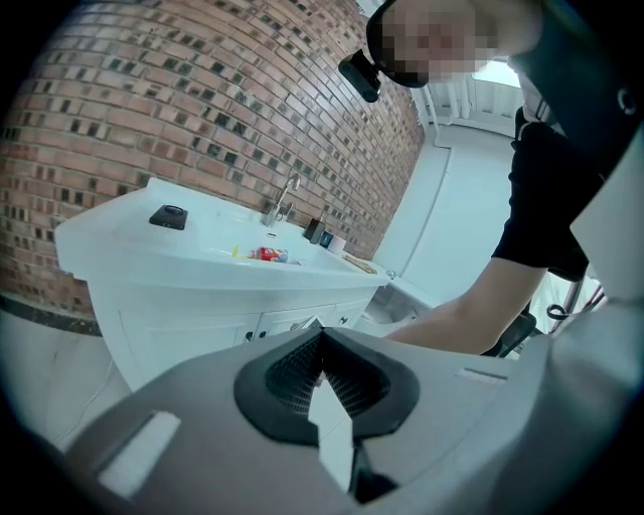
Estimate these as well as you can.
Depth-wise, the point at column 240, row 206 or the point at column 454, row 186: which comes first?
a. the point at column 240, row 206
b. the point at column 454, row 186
a
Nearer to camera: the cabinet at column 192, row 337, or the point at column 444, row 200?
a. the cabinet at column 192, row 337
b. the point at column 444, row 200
a
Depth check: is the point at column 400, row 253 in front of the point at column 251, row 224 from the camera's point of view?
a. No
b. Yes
a
